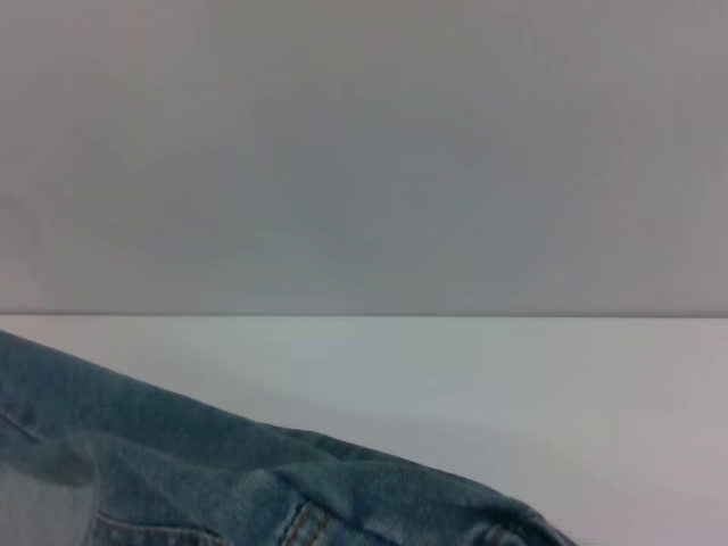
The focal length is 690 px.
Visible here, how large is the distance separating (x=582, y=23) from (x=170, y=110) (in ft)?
0.765

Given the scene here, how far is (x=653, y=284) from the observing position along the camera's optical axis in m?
0.357

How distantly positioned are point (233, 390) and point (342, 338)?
8.0cm

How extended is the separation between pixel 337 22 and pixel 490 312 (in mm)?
189

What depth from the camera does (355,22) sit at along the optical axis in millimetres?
327

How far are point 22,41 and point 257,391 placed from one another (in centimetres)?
25.3

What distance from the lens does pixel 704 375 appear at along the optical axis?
32.6cm

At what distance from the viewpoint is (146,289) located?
1.841ft

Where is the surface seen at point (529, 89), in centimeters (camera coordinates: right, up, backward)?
(7.1, 8.3, -31.1)

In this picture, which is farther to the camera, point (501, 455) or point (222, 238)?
point (222, 238)

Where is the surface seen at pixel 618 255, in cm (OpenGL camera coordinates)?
(12.5, 1.0, -35.3)

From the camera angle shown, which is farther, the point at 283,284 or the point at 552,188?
the point at 283,284

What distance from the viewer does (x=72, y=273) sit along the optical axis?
588 millimetres

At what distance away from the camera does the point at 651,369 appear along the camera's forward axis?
34.1 cm

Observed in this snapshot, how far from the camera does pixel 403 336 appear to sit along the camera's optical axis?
1.427 ft

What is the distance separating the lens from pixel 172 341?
0.541 m

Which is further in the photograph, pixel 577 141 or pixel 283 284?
pixel 283 284
